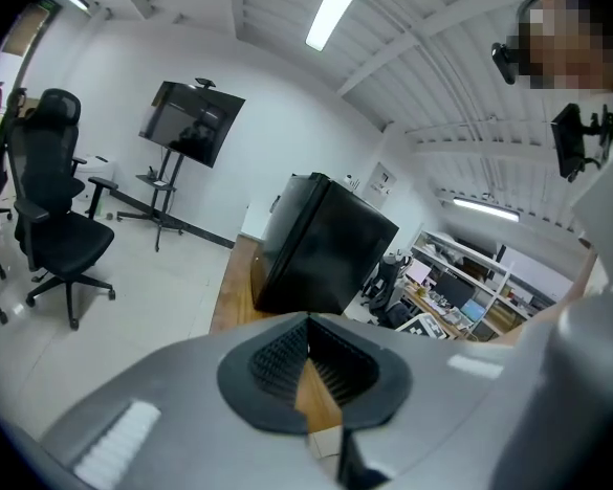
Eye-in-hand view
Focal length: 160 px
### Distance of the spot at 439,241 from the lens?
9.7 ft.

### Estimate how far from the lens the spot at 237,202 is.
6.3 ft.

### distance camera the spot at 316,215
1.4 ft.

